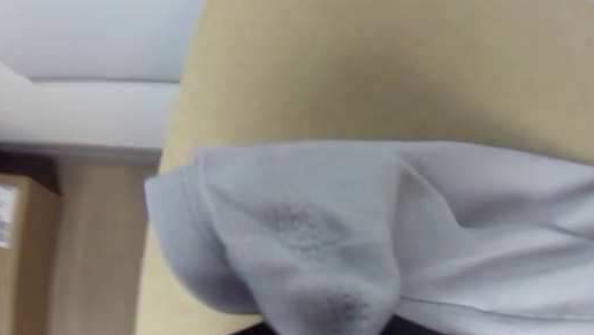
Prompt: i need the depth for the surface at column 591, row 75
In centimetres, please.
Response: About 26.0 centimetres.

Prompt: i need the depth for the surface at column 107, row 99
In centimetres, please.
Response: About 65.5 centimetres.

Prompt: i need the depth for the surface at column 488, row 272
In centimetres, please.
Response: About 17.6 centimetres.

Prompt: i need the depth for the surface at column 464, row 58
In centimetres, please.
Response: About 24.3 centimetres.

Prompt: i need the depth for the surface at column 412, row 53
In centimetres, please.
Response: About 23.9 centimetres.

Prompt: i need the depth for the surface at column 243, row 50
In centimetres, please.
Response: About 22.6 centimetres.

